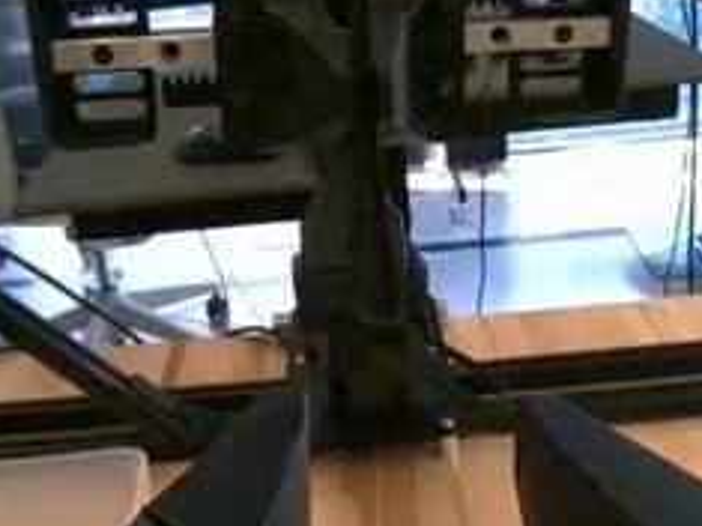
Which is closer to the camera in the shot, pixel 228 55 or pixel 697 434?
pixel 228 55

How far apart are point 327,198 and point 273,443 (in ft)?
1.870

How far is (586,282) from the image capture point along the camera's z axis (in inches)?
108.95

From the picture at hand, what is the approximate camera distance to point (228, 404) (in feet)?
2.419

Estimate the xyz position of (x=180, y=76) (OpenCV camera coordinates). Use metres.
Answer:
(-0.054, -0.059, 0.305)

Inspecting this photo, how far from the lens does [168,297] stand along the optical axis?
2697 mm

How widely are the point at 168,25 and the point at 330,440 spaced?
1.426ft

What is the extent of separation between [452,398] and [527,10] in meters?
0.429

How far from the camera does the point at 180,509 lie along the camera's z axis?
7.4 centimetres

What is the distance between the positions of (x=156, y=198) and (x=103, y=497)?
20.09 inches

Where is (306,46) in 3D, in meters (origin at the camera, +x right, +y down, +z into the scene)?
(-0.012, -0.059, 0.264)

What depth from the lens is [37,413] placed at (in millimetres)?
733

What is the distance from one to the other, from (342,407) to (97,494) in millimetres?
181

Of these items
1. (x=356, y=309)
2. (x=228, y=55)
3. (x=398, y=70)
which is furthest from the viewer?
(x=356, y=309)

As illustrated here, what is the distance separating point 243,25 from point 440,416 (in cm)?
45.4

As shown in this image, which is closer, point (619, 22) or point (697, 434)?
point (619, 22)

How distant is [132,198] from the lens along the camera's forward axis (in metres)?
1.062

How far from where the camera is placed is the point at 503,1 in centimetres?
31.3

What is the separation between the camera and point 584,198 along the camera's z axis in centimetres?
333.3

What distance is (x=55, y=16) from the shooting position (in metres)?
0.295

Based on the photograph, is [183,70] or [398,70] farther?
[183,70]

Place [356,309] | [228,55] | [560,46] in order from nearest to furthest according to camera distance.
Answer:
[228,55] < [560,46] < [356,309]

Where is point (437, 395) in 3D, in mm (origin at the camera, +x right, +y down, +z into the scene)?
(62, 96, 700)
